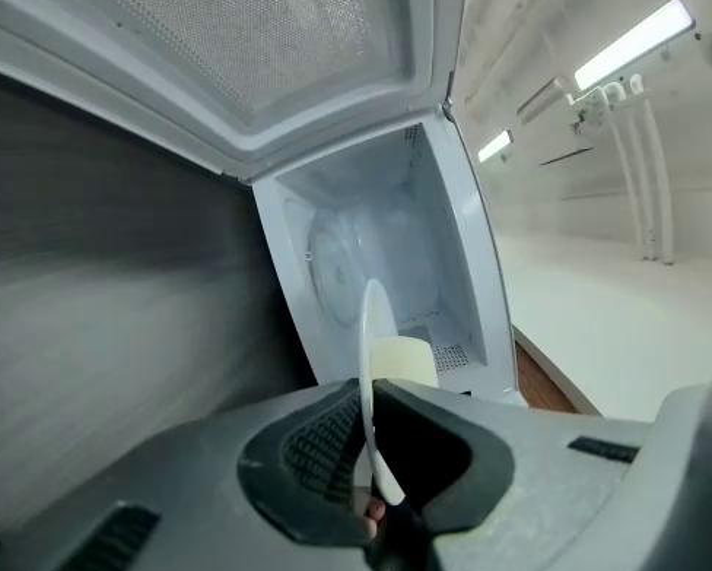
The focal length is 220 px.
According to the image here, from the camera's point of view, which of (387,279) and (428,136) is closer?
(428,136)

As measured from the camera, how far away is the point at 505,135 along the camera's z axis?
2.31 metres

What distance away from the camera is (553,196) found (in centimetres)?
211.9

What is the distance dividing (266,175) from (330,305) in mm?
187

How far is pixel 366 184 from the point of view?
14.78 inches

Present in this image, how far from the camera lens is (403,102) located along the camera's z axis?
165 millimetres

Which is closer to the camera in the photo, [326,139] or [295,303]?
[326,139]

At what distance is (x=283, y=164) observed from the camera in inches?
8.65

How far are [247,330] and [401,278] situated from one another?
14.37 inches

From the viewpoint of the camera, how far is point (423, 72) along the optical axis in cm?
13.0

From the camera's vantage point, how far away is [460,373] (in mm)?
235

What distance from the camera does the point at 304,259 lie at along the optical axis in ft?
0.88

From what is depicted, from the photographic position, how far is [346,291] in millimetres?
387

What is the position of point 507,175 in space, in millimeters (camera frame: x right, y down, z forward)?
(2566, -1841, 3039)

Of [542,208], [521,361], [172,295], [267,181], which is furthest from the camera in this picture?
[542,208]

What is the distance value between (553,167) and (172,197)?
3.40 m

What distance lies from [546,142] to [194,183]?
3.04 meters

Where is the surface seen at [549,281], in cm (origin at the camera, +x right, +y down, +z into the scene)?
(142.9, -1.2, 131.8)

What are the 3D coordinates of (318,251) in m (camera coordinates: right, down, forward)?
(-0.054, -0.049, 0.317)

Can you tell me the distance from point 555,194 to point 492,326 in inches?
127.36

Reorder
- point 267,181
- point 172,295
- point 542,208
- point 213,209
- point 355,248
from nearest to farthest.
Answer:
point 172,295, point 213,209, point 267,181, point 355,248, point 542,208

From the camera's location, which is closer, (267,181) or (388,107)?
(388,107)

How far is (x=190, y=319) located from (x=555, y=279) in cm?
197.2
